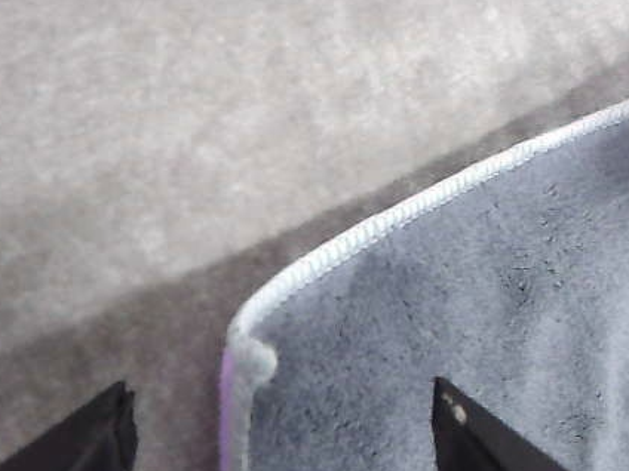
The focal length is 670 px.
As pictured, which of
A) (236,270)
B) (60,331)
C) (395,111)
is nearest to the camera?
(60,331)

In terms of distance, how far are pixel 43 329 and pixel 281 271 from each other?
0.169 feet

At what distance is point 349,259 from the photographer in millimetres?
153

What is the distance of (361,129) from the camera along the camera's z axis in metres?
0.167

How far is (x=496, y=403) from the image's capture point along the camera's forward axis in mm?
176

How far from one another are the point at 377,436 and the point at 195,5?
4.15 inches

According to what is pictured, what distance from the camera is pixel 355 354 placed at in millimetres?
155

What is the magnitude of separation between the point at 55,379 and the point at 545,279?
0.428 feet

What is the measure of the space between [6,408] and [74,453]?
3.1 centimetres

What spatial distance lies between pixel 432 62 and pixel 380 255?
0.058 m

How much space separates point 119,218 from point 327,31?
0.071 metres

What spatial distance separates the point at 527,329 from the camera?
0.605 ft

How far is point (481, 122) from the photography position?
0.190 meters

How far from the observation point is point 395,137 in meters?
0.173

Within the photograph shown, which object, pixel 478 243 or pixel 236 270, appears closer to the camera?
pixel 236 270

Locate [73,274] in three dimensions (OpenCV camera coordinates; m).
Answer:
(-0.045, 0.007, 0.125)

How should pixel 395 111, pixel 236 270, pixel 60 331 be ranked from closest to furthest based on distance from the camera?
1. pixel 60 331
2. pixel 236 270
3. pixel 395 111

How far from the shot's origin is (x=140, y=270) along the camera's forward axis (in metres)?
0.132

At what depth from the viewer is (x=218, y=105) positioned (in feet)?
0.481

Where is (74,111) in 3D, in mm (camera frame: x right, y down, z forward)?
(-47, -24, 129)

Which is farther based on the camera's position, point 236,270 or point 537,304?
point 537,304

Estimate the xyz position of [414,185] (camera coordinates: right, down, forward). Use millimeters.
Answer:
(26, -13, 174)

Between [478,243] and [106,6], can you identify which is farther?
[478,243]
